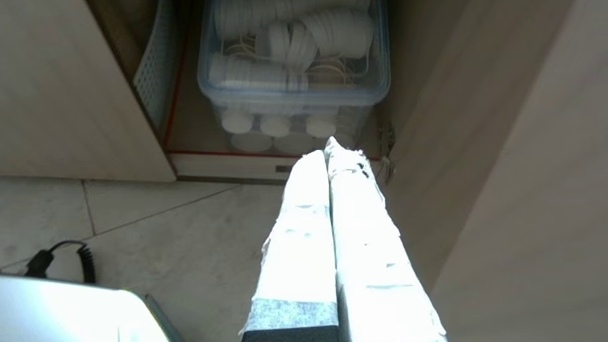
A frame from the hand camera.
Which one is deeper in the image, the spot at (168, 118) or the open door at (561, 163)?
the spot at (168, 118)

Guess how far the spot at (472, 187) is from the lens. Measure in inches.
approximately 17.5 inches

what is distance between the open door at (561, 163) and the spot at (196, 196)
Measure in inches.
approximately 28.3 inches

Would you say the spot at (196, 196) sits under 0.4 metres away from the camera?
no

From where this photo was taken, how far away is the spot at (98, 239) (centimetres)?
approximately 84.9 centimetres

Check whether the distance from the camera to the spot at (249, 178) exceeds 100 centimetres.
no

